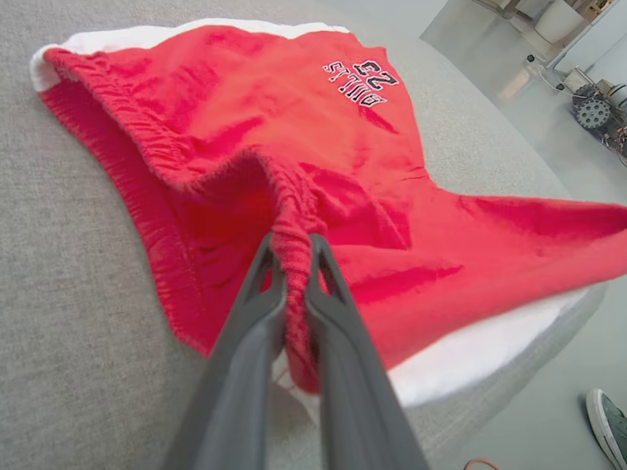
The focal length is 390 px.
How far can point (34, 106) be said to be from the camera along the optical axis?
0.523ft

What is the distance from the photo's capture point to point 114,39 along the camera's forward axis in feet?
0.633

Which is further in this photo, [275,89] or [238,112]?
[275,89]

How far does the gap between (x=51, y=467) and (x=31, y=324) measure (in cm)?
4.6

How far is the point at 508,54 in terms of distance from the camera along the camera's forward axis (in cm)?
314.9

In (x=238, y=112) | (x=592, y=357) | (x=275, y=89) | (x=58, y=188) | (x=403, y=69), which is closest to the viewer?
(x=58, y=188)

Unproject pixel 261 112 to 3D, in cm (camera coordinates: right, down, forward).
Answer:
(-3.0, -7.2, 22.2)

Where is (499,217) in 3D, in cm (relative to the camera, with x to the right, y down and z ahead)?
(12.1, -1.2, 25.9)

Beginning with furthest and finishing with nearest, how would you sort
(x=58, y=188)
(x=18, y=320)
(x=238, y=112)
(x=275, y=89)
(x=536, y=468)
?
(x=536, y=468)
(x=275, y=89)
(x=238, y=112)
(x=58, y=188)
(x=18, y=320)

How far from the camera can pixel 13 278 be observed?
126 mm

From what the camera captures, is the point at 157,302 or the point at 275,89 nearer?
the point at 157,302

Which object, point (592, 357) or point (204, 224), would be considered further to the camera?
point (592, 357)

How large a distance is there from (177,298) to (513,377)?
26.4cm

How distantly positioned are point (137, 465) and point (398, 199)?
0.198m

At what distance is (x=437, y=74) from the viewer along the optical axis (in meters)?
0.512

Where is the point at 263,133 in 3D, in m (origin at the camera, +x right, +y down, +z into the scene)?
(-0.028, -0.057, 0.210)

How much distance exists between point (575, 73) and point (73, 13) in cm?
387.8

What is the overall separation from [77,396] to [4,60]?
15.7cm

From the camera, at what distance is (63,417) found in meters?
0.119

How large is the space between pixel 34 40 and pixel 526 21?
15.738 feet

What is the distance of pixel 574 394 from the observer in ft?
2.988

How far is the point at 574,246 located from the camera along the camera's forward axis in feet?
0.796

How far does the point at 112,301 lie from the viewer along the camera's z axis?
142mm
